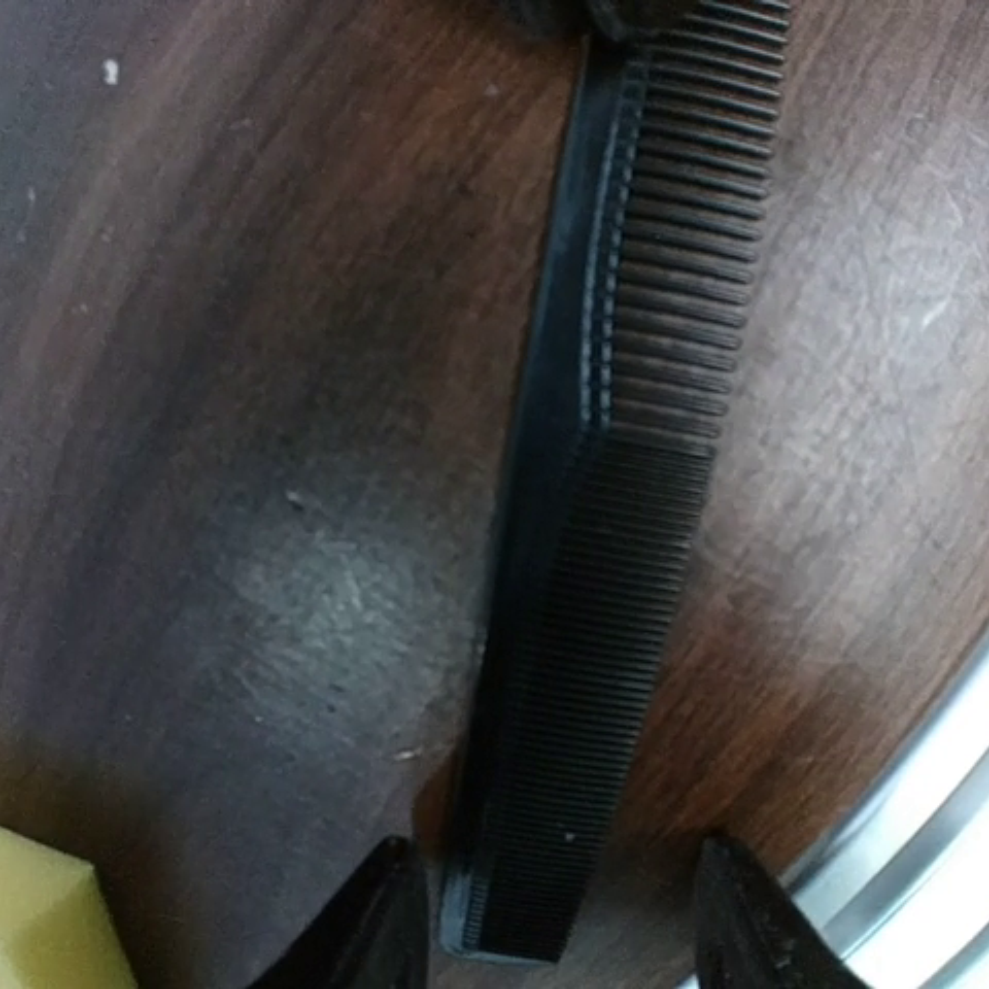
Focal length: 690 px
(1) Keeping the black comb at [643, 293] where it is, which way must the yellow sponge block at [21, 907] be moved to reach it, right or left?
1: right
2: left
Solution: 1
(2) To get to the black comb at [643, 293], does the yellow sponge block at [21, 907] need to travel up or down in the frame?
1: down
2: up
Solution: 2
